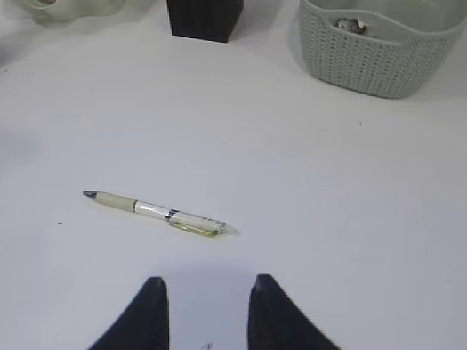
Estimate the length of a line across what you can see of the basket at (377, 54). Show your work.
Actual size: about 17.0 cm
Opposite edges: (291, 49), (452, 49)
Apparent size = 452 - 291 = 161 px
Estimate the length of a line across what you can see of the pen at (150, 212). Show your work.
Actual size: about 14.5 cm
Opposite edges: (84, 195), (230, 233)
Apparent size = sqrt((230 - 84)^2 + (233 - 195)^2) = 151 px
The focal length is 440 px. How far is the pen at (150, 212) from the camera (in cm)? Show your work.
Distance from the camera = focal length * actual size / apparent size = 440 * 14.5 / 151 = 42.3 cm
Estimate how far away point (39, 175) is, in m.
0.43
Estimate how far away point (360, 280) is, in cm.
34.6
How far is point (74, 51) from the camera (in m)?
0.53
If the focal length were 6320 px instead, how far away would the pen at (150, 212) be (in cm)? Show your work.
Distance from the camera = focal length * actual size / apparent size = 6320 * 14.5 / 151 = 606.9 cm
